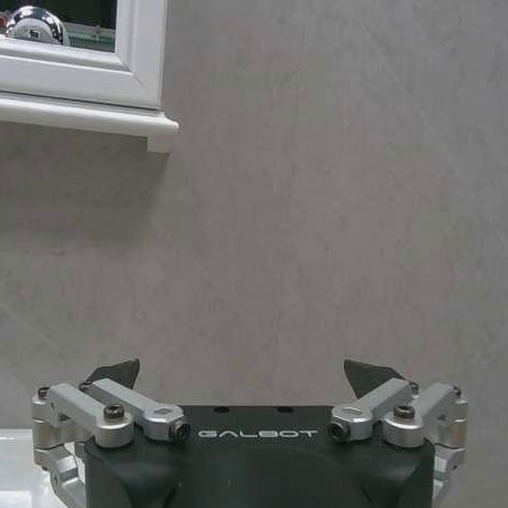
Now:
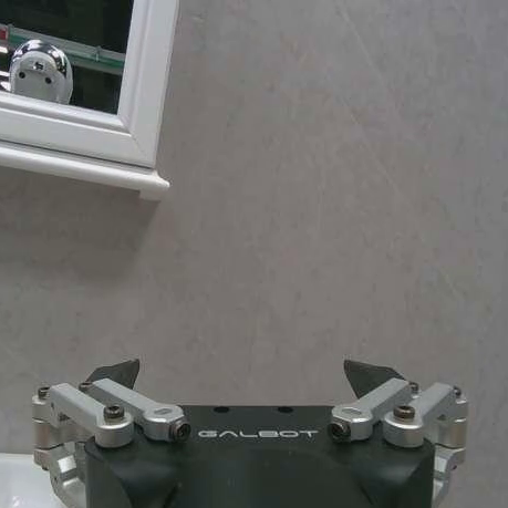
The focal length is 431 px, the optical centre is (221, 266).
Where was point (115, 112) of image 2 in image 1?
[113, 49]
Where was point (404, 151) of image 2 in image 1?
[434, 78]
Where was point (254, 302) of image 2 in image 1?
[279, 255]
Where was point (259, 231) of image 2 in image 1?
[280, 178]
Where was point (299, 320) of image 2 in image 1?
[329, 272]
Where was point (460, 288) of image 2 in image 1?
[504, 226]
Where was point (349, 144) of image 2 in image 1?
[372, 75]
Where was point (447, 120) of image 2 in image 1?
[481, 38]
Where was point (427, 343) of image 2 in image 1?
[470, 288]
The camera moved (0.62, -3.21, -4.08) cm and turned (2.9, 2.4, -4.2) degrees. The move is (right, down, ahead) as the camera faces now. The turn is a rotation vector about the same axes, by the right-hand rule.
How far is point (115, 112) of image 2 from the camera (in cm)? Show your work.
Match in image 1: (113, 49)
Lens distortion: small
With the camera's turn undone = (113, 49) rotated by (-2.9, -2.4, 4.2) degrees = (112, 66)
Disparity in y = 66 - 112 = -46 px
Pixels from centre = 66 - 266 = -200 px
Depth = (focal length * move down - pixels from centre * move ahead) / disparity = (431 * (-3.21) - (-200) * (-4.08)) / (-46) = (-1383.51 - 816) / (-46) = -2199.51 / (-46) = 47.8 cm
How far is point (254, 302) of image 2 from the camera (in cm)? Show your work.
Match in image 1: (279, 255)
Lens distortion: small
With the camera's turn undone = (279, 255) rotated by (-2.9, -2.4, 4.2) degrees = (261, 280)
Disparity in y = 280 - 302 = -22 px
Pixels from centre = 280 - 266 = 14 px
Depth = (focal length * move down - pixels from centre * move ahead) / disparity = (431 * (-3.21) - 14 * (-4.08)) / (-22) = (-1383.51 - (-57.12)) / (-22) = -1326.39 / (-22) = 60.3 cm
